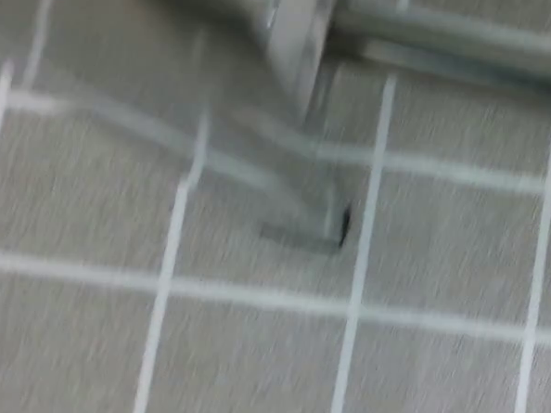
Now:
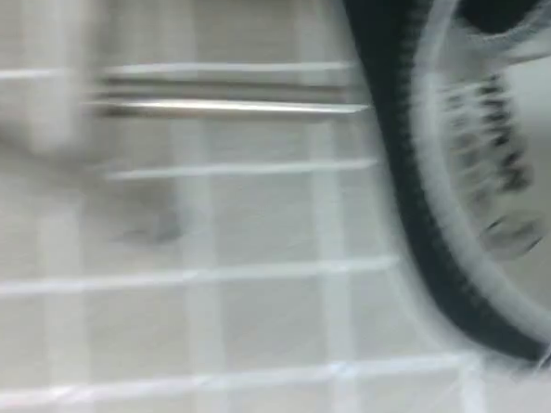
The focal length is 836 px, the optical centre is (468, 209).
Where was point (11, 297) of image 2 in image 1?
[26, 286]
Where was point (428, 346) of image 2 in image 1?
out of view
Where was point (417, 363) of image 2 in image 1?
out of view
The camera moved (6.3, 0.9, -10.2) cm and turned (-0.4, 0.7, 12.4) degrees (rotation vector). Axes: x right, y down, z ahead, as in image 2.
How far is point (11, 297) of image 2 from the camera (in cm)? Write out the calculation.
Match in image 1: (26, 286)
Lens distortion: small
Corrected for the turn = (26, 286) rotated by (0.4, -0.7, -12.4) degrees = (40, 375)
Disparity in y = 375 − 297 = 78 px
Pixels from centre = 375 − 209 = 166 px
Depth = (focal length × move down − pixels from centre × move ahead) ÷ disparity = (836 × 0.9 − 166 × (-10.2)) ÷ 78 = (752.4 − (-1693.2)) ÷ 78 = 2445.6 ÷ 78 = 31.4 cm
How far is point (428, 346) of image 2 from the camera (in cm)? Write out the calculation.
Match in image 1: out of view, so can't triangulate
Depth ≈ 33.0 cm
